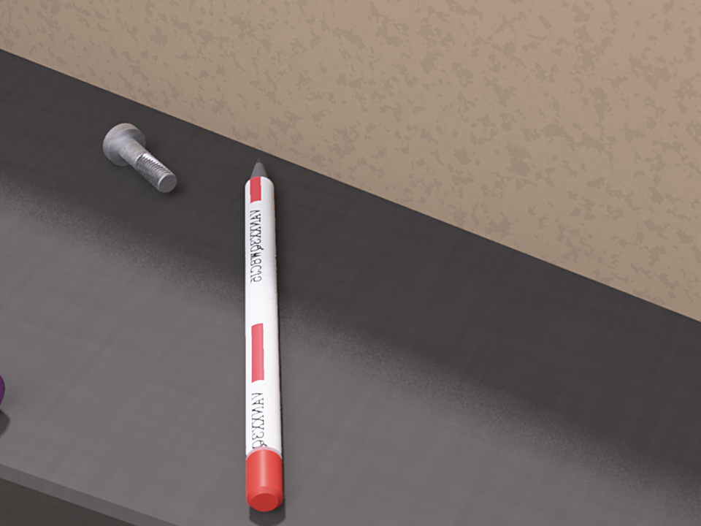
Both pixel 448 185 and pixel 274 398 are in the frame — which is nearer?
pixel 274 398

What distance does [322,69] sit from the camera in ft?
1.258

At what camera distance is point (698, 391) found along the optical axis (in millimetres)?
337

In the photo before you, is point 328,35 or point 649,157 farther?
point 328,35

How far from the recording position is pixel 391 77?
1.216 feet

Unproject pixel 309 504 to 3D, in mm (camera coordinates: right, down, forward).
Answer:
(-9, 51, 312)

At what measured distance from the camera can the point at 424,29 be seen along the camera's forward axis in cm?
35.6

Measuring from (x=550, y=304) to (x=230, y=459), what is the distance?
0.091 metres

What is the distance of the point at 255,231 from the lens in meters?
0.373

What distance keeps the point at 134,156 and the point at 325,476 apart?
0.399 feet

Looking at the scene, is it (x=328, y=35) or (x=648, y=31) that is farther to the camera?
(x=328, y=35)

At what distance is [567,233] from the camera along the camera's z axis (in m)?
0.365

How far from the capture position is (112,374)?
1.127 feet

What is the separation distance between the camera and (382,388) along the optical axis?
339 millimetres

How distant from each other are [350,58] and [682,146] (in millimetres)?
90

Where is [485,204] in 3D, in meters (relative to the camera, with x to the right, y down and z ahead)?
(0.034, -0.015, 0.376)

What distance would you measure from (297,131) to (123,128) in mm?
47
